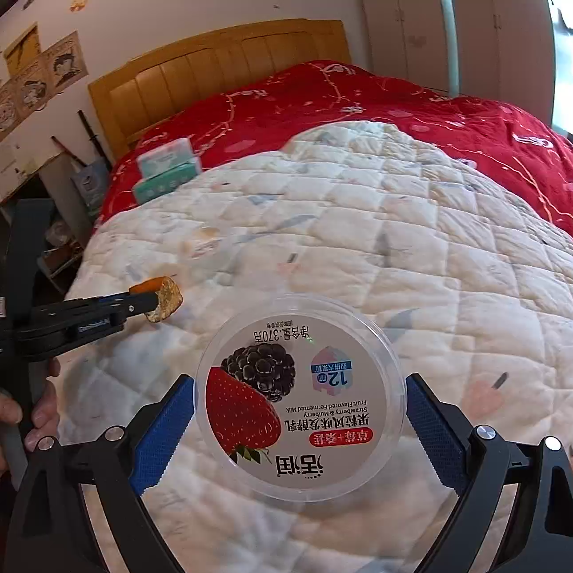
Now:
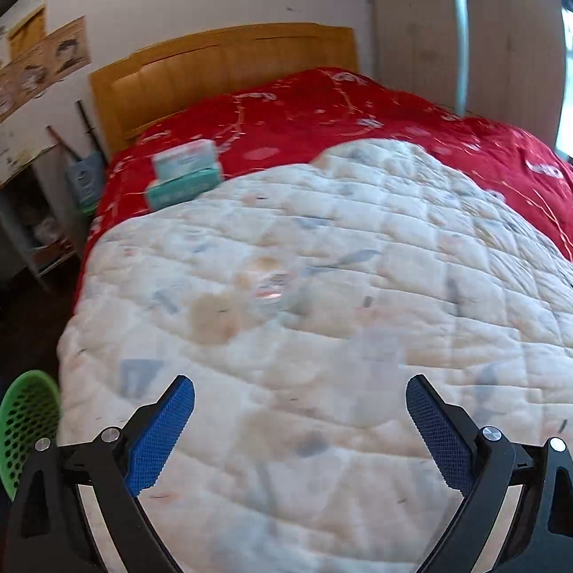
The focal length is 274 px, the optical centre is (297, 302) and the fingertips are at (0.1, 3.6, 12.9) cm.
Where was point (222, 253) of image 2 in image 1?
[183, 231]
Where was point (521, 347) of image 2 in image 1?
[458, 296]
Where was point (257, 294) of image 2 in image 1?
[193, 256]
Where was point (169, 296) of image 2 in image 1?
[136, 268]
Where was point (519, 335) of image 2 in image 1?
[459, 284]
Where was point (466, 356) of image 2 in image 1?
[382, 302]
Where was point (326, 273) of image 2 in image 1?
[262, 237]
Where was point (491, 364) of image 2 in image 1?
[410, 309]
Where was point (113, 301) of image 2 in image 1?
[95, 276]
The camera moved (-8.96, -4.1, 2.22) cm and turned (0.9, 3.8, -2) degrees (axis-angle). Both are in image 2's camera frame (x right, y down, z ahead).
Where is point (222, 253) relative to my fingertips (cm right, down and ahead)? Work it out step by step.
Match in image 1: (183, 231)
Lens distortion: too large to triangulate
Depth by eye ≈ 32.7 cm
Right of the camera ≈ -9.4 cm
Down from the camera ≈ -6.1 cm
From the fingertips = (right, down, depth) - fingertips = (-9.4, -6.1, 32.7) - (0.1, 3.6, 12.9) = (-9.5, -9.7, 19.8) cm
Would the fingertips close on that exact spot? no
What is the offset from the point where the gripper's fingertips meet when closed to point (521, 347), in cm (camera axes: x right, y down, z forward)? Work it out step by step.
Match in image 1: (458, 296)
Lens distortion: too large to triangulate
Depth by eye ≈ 19.1 cm
Right of the camera ≈ 21.1 cm
Down from the camera ≈ 4.3 cm
From the fingertips = (right, down, depth) - fingertips = (21.1, 4.3, 19.1) - (0.1, 3.6, 12.9) = (21.0, 0.7, 6.2) cm
Would the fingertips close on that exact spot? no
